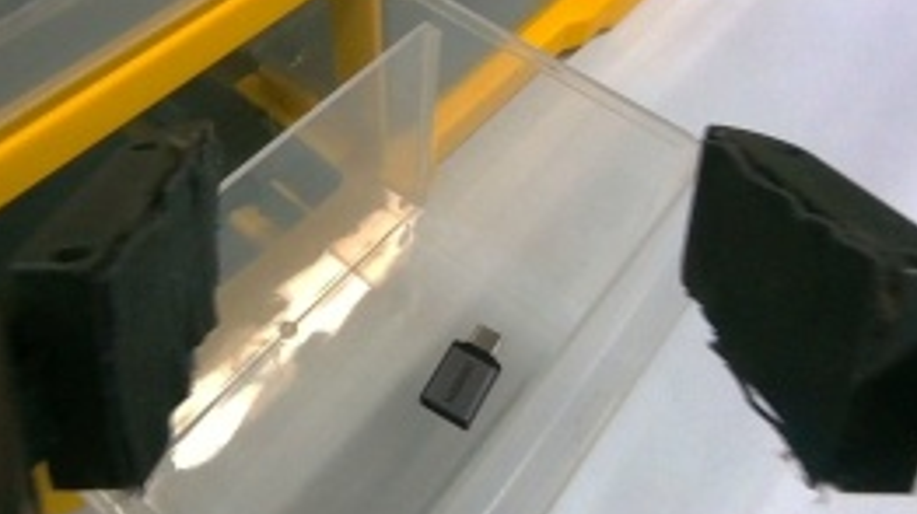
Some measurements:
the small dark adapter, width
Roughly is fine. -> 14 mm or so.
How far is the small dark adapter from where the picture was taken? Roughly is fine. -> It's about 191 mm away.
